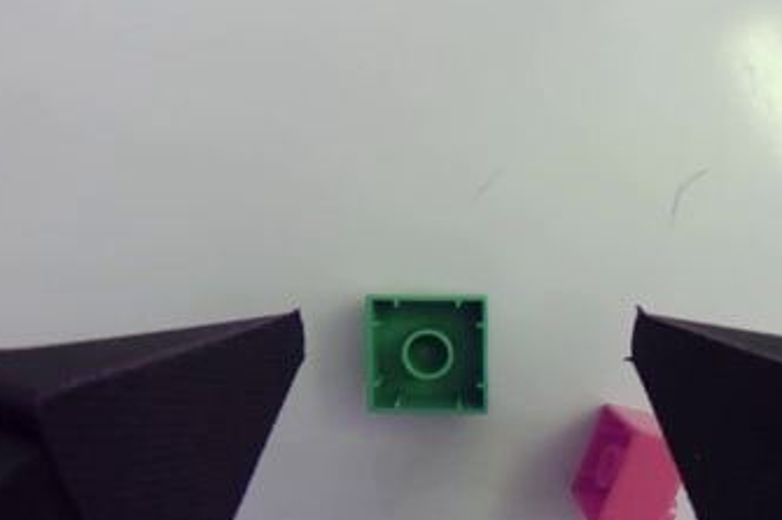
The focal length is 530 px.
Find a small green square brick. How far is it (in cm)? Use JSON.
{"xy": [423, 329], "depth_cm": 13.2}
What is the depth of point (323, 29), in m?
0.17
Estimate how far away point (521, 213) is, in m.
0.16
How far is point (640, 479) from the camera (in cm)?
11.7
